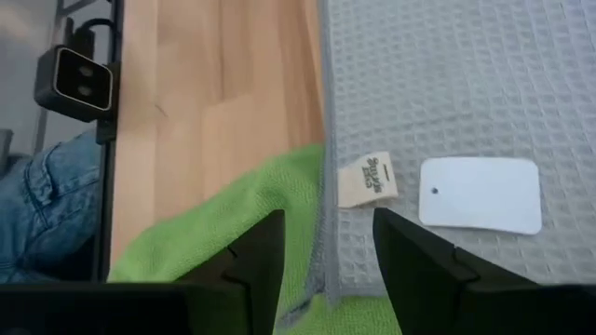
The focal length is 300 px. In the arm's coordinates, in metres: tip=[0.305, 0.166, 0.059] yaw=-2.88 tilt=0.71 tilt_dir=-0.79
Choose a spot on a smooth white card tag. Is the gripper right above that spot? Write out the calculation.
Smooth white card tag: pixel (480, 194)
Where the gripper would land: (365, 228)
Error right in the image: about 0.059 m
Error up in the image: about 0.016 m
Image right, in the arm's axes = (cos(yaw), sin(yaw)) = (cos(-2.88), sin(-2.88)) = (-0.966, -0.259)
Image up, in the arm's axes = (-sin(yaw), cos(yaw)) = (0.259, -0.966)
Move = error right * image right + error up * image up = 0.059 * (-0.966, -0.259) + 0.016 * (0.259, -0.966) = (-0.053, -0.031) m
Target = tip + move = (0.305, 0.166) + (-0.053, -0.031) = (0.252, 0.135) m
Distance to move = sqrt((-0.053)^2 + (-0.031)^2) = 0.061 m
Lined up (within 0.02 m)? 0.061 >= 0.02, so no
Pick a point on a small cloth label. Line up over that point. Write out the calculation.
Small cloth label: pixel (367, 179)
Where the gripper would land: (365, 228)
Error right in the image: about 0.002 m
Error up in the image: about 0.028 m
Image right, in the arm's axes = (cos(yaw), sin(yaw)) = (cos(-2.88), sin(-2.88)) = (-0.966, -0.259)
Image up, in the arm's axes = (-sin(yaw), cos(yaw)) = (0.259, -0.966)
Move = error right * image right + error up * image up = 0.002 * (-0.966, -0.259) + 0.028 * (0.259, -0.966) = (0.005, -0.028) m
Target = tip + move = (0.305, 0.166) + (0.005, -0.028) = (0.310, 0.138) m
Distance to move = sqrt(0.005^2 + (-0.028)^2) = 0.028 m
Already lined up (within 0.02 m)? 0.028 >= 0.02, so no
